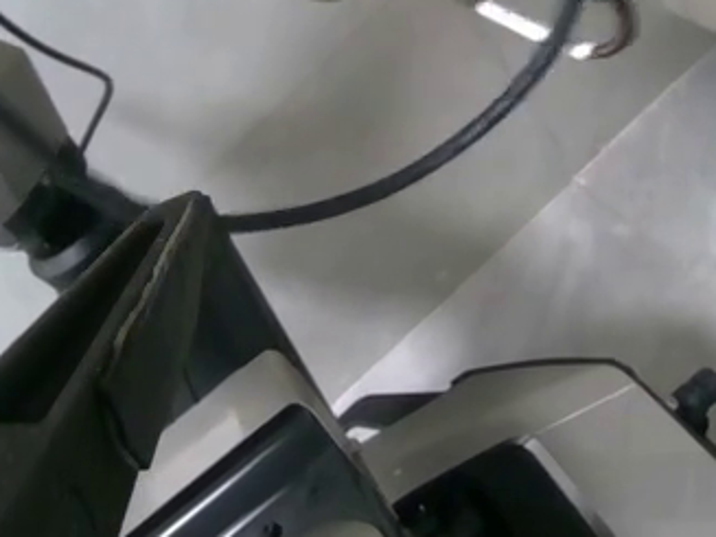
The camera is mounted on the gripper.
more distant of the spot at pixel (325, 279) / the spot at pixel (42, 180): the spot at pixel (325, 279)
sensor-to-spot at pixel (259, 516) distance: 17.7 inches
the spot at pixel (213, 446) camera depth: 18.2 inches
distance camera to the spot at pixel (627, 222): 32.7 inches
